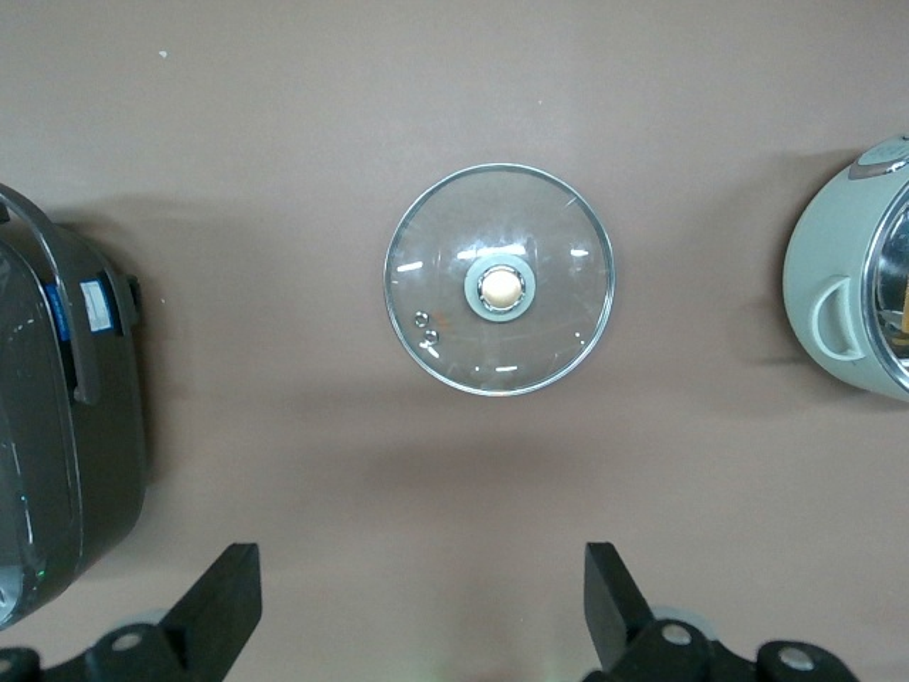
Q: Right or left: which way to slide the gripper toward the lid at 500,279?
A: right
Q: In the approach direction, what's the distance between the fingertips and the lid at 500,279 in inches? Just the number.
A: 14.7
Q: Report the lid at 500,279's offset above or below the gripper's aim line in the tool frame. (Unit: inches) Just the number. Positive means up.
A: 3.7
